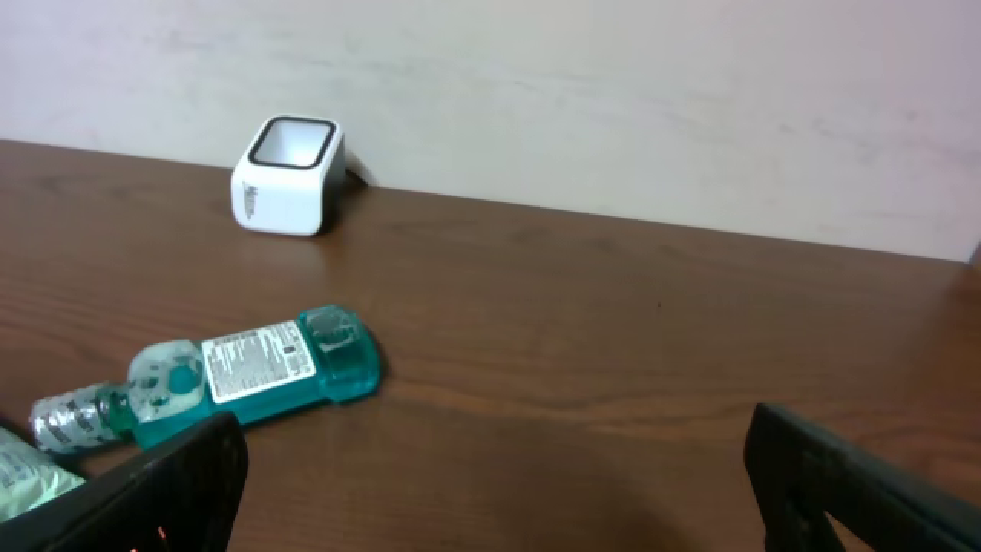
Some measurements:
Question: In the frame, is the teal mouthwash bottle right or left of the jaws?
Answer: left

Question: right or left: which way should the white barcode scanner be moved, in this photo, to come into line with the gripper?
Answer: right

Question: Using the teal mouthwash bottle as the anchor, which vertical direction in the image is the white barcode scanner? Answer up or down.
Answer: up

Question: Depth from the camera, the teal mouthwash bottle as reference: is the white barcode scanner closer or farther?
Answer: farther

